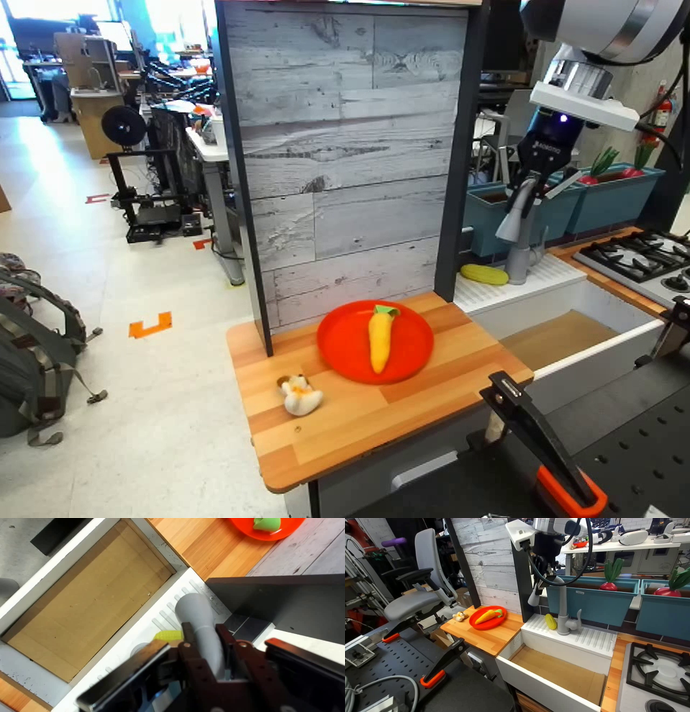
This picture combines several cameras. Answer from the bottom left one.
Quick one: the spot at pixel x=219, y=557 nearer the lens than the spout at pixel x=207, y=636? No
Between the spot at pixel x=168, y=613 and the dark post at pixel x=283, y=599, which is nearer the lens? That's the dark post at pixel x=283, y=599.
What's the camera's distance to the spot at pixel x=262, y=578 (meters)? The depth is 0.216 m.
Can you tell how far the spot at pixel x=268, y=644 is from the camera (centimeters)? I'd say 12.6 cm.
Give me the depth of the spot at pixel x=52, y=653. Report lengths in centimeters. The spot at pixel x=52, y=653 sits about 38.7 cm away.
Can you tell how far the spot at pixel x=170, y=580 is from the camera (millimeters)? I'd say 405 mm.
